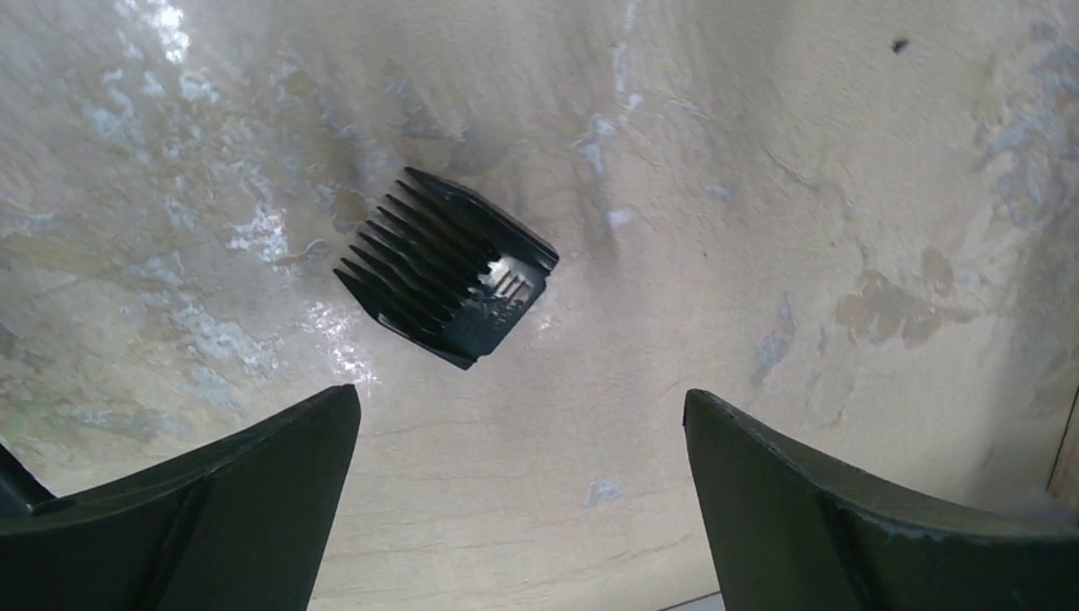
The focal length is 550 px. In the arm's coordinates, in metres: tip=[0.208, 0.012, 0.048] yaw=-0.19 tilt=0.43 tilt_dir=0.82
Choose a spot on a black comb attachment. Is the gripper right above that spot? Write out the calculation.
Black comb attachment: pixel (447, 273)
Spot straight below the gripper: (499, 342)
Error right in the image ≈ -0.014 m
Error up in the image ≈ 0.025 m
Image right, in the arm's axes = (cos(yaw), sin(yaw)) = (cos(-0.19), sin(-0.19)) = (0.982, -0.189)
Image up, in the arm's axes = (-sin(yaw), cos(yaw)) = (0.189, 0.982)
Move = error right · image right + error up · image up = -0.014 · (0.982, -0.189) + 0.025 · (0.189, 0.982) = (-0.009, 0.027) m
Goal = tip + move = (0.208, 0.012) + (-0.009, 0.027) = (0.199, 0.039) m
Length of the move = √((-0.009)² + 0.027²) = 0.028 m
Lined up (within 0.02 m)? 0.028 ≥ 0.02, so no
